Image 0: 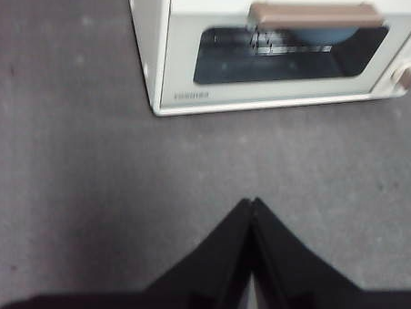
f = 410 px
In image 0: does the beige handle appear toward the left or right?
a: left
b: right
b: right
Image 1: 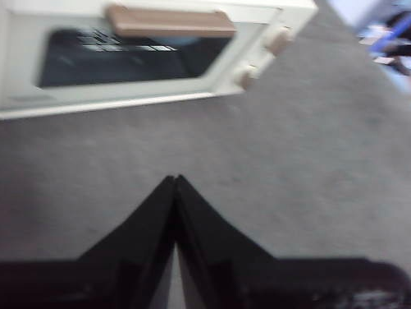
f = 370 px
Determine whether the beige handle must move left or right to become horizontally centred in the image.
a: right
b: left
a: right
